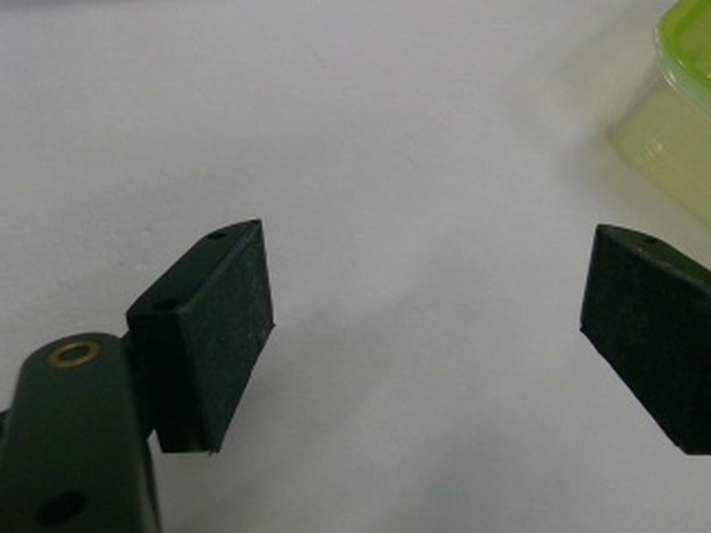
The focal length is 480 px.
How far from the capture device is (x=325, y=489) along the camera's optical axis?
0.11m

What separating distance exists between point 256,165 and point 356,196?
0.109ft

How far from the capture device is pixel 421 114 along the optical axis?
187mm

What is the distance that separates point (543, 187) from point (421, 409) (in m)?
0.10

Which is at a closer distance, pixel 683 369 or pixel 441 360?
pixel 683 369

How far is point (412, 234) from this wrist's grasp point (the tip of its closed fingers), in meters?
0.05

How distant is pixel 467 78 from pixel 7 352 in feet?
0.61

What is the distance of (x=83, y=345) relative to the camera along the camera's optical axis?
7.4 centimetres

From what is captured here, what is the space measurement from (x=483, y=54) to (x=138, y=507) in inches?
8.85

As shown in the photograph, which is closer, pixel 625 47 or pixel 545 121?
pixel 545 121

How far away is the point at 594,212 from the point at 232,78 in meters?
0.14

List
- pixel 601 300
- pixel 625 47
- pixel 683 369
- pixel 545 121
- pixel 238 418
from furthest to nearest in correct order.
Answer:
pixel 625 47
pixel 545 121
pixel 238 418
pixel 601 300
pixel 683 369

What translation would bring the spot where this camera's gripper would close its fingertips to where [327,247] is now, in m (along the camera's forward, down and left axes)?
(0.040, -0.001, 0.022)

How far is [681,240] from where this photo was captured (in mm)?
187

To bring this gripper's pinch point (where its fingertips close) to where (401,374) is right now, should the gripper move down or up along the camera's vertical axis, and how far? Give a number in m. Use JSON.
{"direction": "down", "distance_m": 0.034}

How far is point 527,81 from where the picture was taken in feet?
0.71

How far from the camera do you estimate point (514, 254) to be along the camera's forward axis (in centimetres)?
16.3

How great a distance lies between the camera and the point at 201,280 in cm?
7.8

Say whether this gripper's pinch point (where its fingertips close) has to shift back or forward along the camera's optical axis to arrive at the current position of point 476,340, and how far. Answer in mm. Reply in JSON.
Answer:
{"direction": "forward", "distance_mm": 35}

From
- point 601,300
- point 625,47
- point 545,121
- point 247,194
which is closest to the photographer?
point 601,300

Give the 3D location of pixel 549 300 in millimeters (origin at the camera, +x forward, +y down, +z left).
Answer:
(156, 12, -65)

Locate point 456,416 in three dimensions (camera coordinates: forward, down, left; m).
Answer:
(0.129, 0.041, -0.028)

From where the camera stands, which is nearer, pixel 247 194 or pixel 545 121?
pixel 247 194

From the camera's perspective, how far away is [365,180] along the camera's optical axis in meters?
0.16

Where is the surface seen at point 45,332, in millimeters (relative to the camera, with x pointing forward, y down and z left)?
(119, 15, 72)

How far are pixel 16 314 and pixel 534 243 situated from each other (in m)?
0.15

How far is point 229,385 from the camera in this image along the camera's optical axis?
84mm
